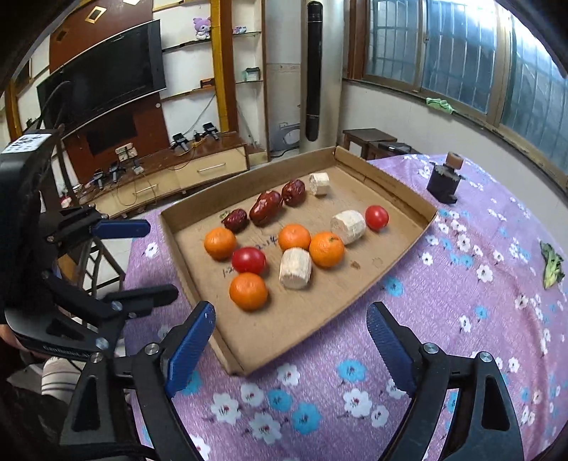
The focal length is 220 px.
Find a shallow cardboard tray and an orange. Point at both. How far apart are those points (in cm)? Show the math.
Shallow cardboard tray: pixel (245, 341), depth ≈ 17.2 cm
Orange: pixel (247, 290), depth ≈ 17.7 cm
Offset in the image plane ≈ 4.5 cm
Depth offset = 17.7 - 17.2 = 0.5 cm
Distance = √(offset in the image plane² + depth offset²) = √(4.5² + 0.5²) = 4.5 cm
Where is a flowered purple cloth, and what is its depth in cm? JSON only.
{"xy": [468, 290], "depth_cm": 20.1}
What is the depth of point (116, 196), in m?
1.296
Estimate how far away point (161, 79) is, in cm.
113.0
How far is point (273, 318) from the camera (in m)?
0.188
